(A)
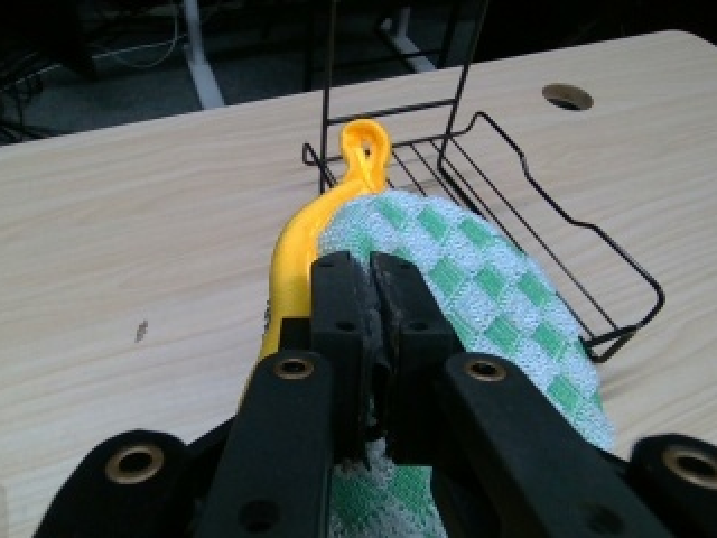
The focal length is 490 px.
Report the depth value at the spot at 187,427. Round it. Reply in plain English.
Judging by eye, the spot at 187,427 is 26 centimetres from the camera.
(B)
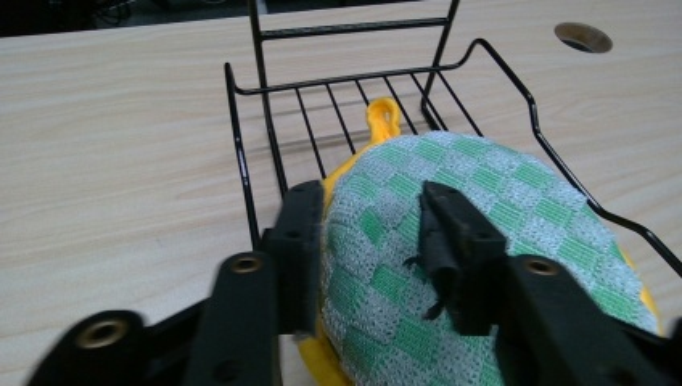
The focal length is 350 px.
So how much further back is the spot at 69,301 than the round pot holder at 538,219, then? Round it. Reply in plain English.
The depth of the spot at 69,301 minus the depth of the round pot holder at 538,219 comes out to 4 centimetres.
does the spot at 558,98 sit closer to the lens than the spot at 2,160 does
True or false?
false
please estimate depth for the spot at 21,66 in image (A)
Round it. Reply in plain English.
Along the camera's viewing axis, the spot at 21,66 in image (A) is 157 centimetres out.
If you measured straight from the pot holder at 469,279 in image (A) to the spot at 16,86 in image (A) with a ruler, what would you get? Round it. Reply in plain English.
The estimated distance from the spot at 16,86 in image (A) to the pot holder at 469,279 in image (A) is 192 centimetres.
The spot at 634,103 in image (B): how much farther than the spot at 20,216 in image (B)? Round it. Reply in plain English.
Taking the spot at 20,216 in image (B) as the reference, the spot at 634,103 in image (B) is farther away by 8 centimetres.
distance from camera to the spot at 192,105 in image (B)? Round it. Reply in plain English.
Looking through the camera, the spot at 192,105 in image (B) is about 23 centimetres away.
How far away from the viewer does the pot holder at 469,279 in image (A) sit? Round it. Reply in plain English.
The pot holder at 469,279 in image (A) has a depth from the camera of 14 centimetres.
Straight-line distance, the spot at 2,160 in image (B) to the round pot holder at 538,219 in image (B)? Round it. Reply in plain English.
The direct distance between the spot at 2,160 in image (B) and the round pot holder at 538,219 in image (B) works out to 27 centimetres.
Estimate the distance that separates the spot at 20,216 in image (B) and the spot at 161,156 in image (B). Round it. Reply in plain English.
The Euclidean distance from the spot at 20,216 in image (B) to the spot at 161,156 in image (B) measures 7 centimetres.
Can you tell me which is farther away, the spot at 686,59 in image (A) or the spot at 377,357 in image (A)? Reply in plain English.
Measured from the camera, the farther of the spot at 686,59 in image (A) and the spot at 377,357 in image (A) is the spot at 686,59 in image (A).
